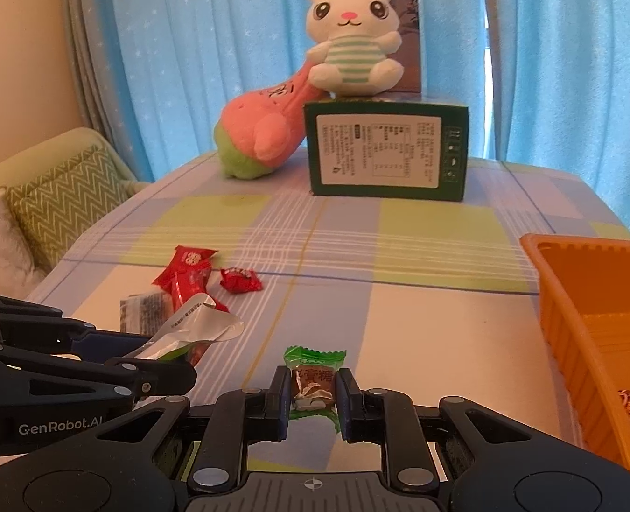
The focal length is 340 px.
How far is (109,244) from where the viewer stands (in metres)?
0.414

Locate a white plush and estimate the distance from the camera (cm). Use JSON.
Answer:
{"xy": [350, 49], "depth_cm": 38.1}

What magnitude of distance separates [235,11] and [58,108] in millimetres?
1009

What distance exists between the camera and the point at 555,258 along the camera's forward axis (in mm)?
228

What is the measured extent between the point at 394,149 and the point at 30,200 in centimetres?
107.8

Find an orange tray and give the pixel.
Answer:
(593, 324)

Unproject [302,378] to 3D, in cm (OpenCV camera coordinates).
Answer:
(-0.5, 4.8, 13.2)

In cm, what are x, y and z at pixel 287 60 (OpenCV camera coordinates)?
(-6.4, -47.7, 75.8)

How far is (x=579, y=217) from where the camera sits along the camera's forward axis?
0.383m

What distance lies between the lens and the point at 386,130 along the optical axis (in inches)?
15.68

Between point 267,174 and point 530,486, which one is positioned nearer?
point 530,486

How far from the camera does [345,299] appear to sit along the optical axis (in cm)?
28.7

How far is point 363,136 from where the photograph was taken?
409 mm

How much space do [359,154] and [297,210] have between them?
10.3 centimetres

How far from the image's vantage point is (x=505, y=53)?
0.492m

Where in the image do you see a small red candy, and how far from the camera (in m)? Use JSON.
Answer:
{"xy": [240, 280], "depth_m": 0.301}

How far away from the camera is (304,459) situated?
0.570 feet

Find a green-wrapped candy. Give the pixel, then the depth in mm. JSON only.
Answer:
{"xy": [313, 380], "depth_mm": 131}

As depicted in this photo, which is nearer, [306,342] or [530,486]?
[530,486]

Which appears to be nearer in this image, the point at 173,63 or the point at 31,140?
the point at 173,63

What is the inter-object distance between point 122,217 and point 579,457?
569mm
